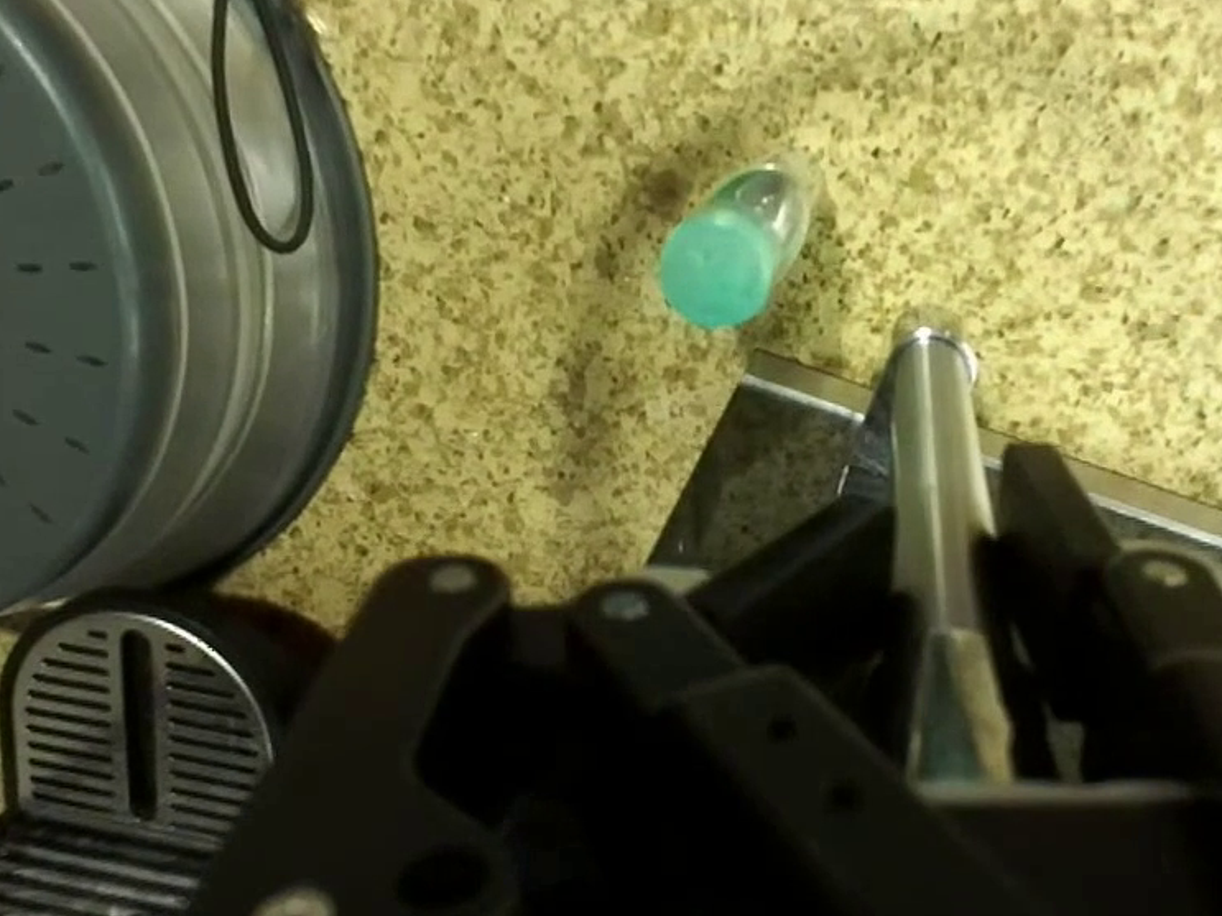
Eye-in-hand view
Query: How much jaw opening does the green-capped bottle near (717, 267) require?
Result: 2.4 centimetres.
